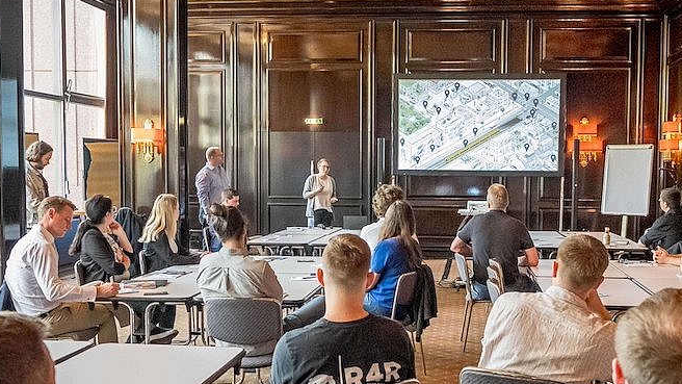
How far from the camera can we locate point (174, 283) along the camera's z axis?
536 cm

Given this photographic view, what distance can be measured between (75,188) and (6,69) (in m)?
5.83

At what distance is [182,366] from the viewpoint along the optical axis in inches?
121

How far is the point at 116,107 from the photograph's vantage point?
1272 centimetres

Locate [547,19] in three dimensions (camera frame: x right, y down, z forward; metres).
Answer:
(3.17, -2.65, 12.38)

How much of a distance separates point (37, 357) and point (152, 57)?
8.43 meters

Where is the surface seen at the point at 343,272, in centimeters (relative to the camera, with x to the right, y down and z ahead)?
(1, 28, 284)

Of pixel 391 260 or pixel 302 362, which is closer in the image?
pixel 302 362

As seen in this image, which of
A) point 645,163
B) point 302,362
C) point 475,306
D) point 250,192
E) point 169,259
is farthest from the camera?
point 250,192

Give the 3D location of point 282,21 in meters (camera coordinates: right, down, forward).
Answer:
(-0.92, -2.69, 13.00)

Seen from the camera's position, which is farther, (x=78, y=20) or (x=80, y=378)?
(x=78, y=20)

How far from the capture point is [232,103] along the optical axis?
13149mm

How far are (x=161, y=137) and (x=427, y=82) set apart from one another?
4.77m

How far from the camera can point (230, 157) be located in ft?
43.3

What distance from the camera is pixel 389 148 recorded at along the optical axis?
12831 millimetres

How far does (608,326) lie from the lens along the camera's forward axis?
2.91m

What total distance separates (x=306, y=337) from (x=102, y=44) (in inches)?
414

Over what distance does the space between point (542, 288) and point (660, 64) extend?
819 centimetres

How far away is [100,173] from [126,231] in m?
4.46

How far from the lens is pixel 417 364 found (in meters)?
6.11

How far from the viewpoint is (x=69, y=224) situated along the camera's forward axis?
499 cm

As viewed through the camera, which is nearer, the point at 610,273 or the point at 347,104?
the point at 610,273

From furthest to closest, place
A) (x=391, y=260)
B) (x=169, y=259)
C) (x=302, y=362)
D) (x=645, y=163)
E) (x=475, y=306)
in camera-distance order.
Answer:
1. (x=645, y=163)
2. (x=475, y=306)
3. (x=169, y=259)
4. (x=391, y=260)
5. (x=302, y=362)
